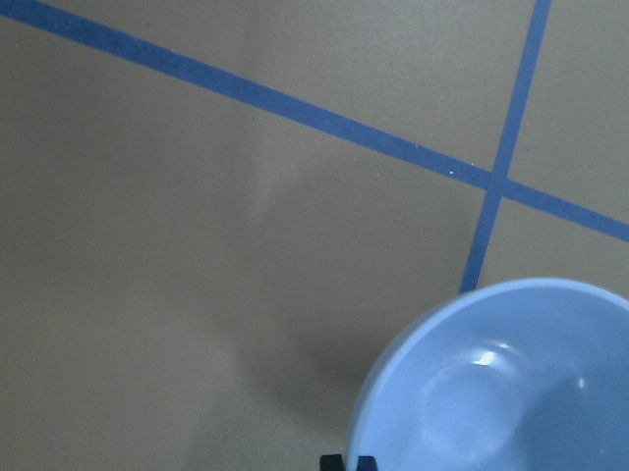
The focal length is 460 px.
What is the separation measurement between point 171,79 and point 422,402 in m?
0.175

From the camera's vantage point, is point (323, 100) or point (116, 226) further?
point (323, 100)

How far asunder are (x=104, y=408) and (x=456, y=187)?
0.194 metres

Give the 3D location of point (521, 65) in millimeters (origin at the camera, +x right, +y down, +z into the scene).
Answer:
(109, -91, 240)

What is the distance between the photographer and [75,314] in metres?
0.186

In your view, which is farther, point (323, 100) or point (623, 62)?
point (623, 62)

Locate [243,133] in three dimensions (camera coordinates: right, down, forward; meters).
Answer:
(-0.031, -0.045, 0.200)

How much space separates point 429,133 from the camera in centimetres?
22.7

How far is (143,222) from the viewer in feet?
0.627

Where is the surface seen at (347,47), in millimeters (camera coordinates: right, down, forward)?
(15, -88, 211)

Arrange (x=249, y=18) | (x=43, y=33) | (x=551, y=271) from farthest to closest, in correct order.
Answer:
(x=551, y=271) > (x=249, y=18) > (x=43, y=33)

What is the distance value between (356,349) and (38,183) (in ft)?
0.514

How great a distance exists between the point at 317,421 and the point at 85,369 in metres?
0.108

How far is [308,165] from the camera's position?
8.26 inches

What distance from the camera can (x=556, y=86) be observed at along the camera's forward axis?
0.248 m

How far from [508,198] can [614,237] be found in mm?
80

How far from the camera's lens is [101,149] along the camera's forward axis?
7.24 inches

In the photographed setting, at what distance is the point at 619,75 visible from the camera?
260 mm

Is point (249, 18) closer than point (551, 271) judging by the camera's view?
Yes

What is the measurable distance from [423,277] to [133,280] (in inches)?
5.43

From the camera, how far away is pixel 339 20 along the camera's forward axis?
0.209 meters

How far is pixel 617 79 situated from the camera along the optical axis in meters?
0.260

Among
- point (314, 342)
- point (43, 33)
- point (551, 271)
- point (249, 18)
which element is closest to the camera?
point (43, 33)
